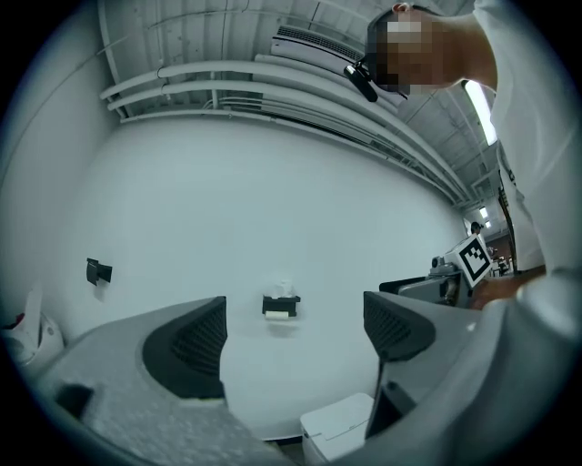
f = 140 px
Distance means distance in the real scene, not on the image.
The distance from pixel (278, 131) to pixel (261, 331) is 157.6 centimetres.
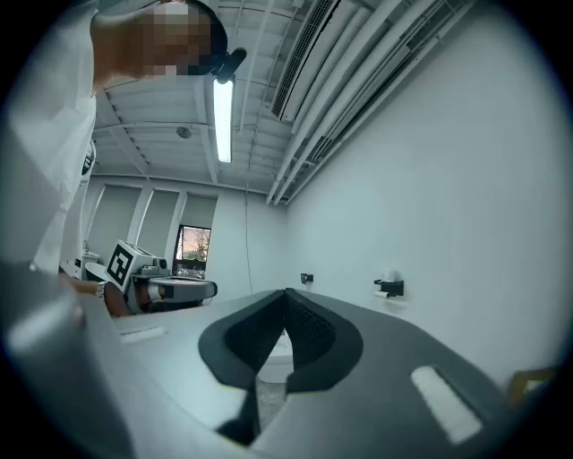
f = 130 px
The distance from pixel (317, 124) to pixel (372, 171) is 79.2 centimetres.
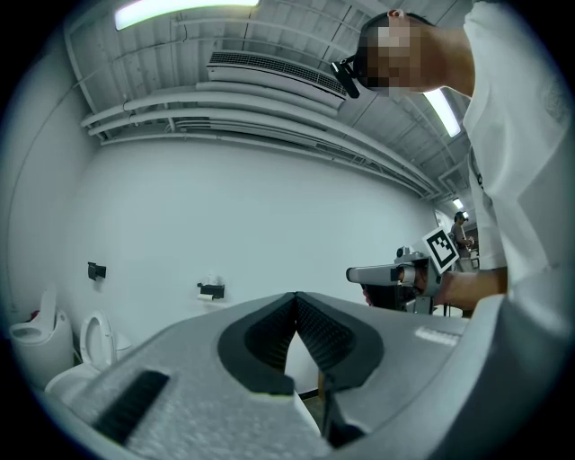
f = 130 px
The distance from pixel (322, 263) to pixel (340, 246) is 29.9 centimetres.
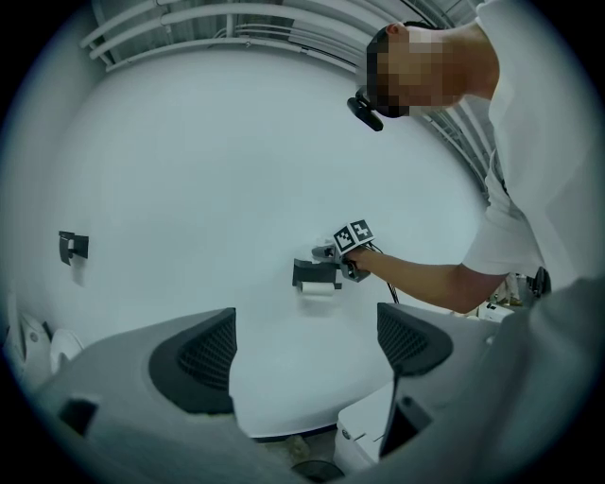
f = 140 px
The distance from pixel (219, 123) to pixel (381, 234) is 88.7 centimetres.
